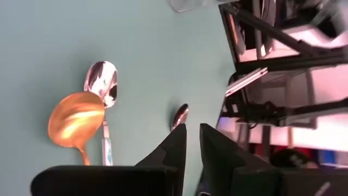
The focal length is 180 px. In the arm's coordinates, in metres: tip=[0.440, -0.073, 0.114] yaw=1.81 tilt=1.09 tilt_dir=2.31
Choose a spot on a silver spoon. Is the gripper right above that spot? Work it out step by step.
Silver spoon: pixel (102, 82)
Going straight down, the gripper lands at: (97, 126)
Gap right in the picture ≈ 0.005 m
Gap up in the picture ≈ 0.040 m
Picture right, in the arm's axes = (cos(yaw), sin(yaw)) = (cos(1.81), sin(1.81)) = (-0.237, 0.972)
Picture up, in the arm's axes = (-sin(yaw), cos(yaw)) = (-0.972, -0.237)
Move = gap right × picture right + gap up × picture up = 0.005 × (-0.237, 0.972) + 0.040 × (-0.972, -0.237) = (-0.040, -0.005) m
New position = tip + move = (0.440, -0.073) + (-0.040, -0.005) = (0.400, -0.078) m
Distance to move = √((-0.040)² + (-0.005)²) = 0.040 m
Lined up (within 0.02 m)? 0.040 ≥ 0.02, so no
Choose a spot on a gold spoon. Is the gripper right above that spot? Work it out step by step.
Gold spoon: pixel (75, 117)
Going straight down, the gripper lands at: (97, 126)
Gap right in the picture ≈ -0.022 m
Gap up in the picture ≈ 0.007 m
Picture right, in the arm's axes = (cos(yaw), sin(yaw)) = (cos(1.81), sin(1.81)) = (-0.237, 0.972)
Picture up, in the arm's axes = (-sin(yaw), cos(yaw)) = (-0.972, -0.237)
Move = gap right × picture right + gap up × picture up = -0.022 × (-0.237, 0.972) + 0.007 × (-0.972, -0.237) = (-0.002, -0.023) m
New position = tip + move = (0.440, -0.073) + (-0.002, -0.023) = (0.438, -0.096) m
Distance to move = √((-0.002)² + (-0.023)²) = 0.023 m
Lined up (within 0.02 m)? 0.023 ≥ 0.02, so no
